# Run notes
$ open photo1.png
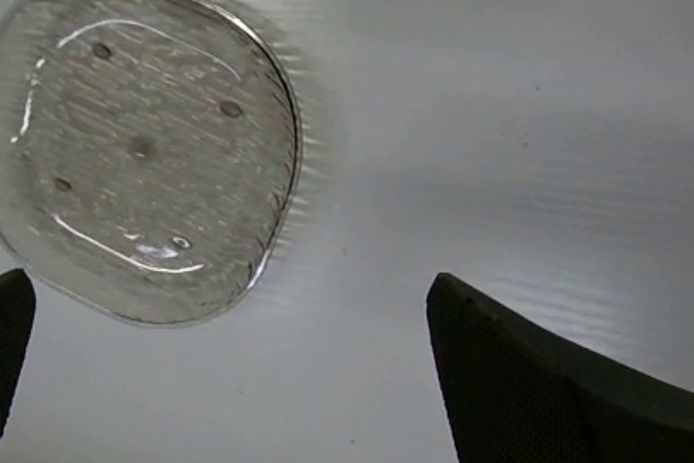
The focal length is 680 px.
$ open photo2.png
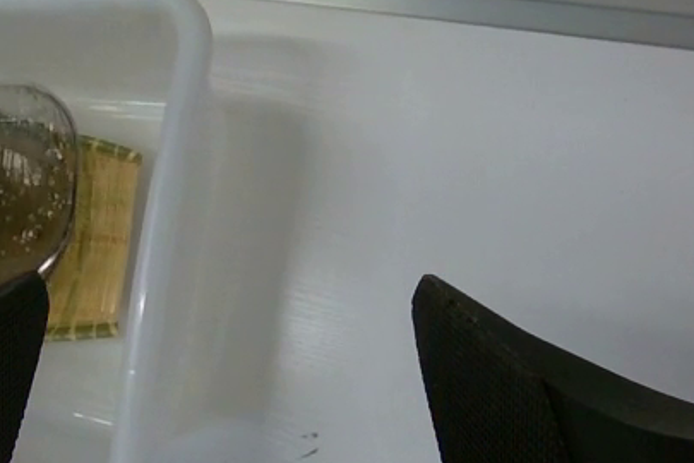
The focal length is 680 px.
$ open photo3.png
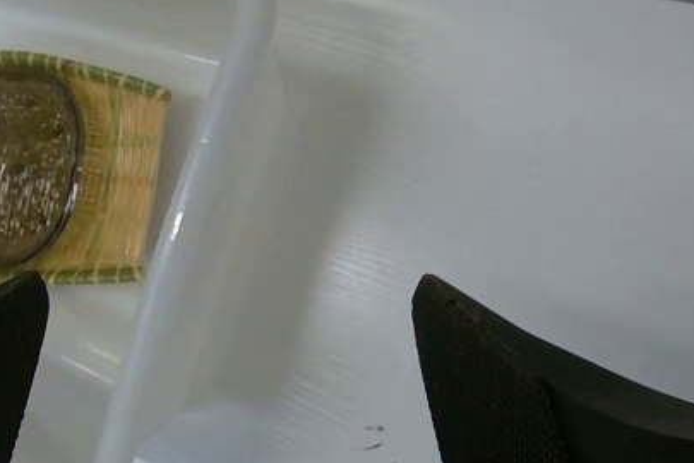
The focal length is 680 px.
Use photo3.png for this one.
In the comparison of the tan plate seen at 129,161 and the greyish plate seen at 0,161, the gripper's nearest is the tan plate.
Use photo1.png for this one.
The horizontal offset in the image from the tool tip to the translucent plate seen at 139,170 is 46 millimeters to the left.
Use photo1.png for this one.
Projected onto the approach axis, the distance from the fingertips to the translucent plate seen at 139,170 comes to 120 millimeters.
